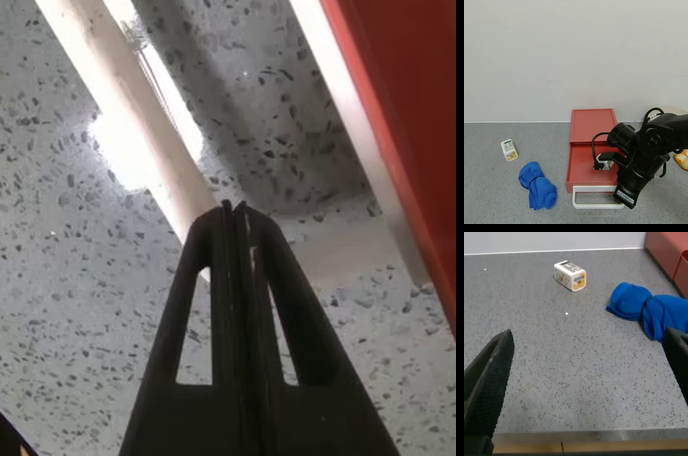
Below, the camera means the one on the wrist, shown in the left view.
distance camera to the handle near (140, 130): 5.0 inches.
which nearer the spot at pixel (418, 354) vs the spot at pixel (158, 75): The spot at pixel (158, 75).
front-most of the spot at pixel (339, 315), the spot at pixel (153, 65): The spot at pixel (153, 65).
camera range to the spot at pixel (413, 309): 6.5 inches.
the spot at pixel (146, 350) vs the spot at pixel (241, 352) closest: The spot at pixel (241, 352).
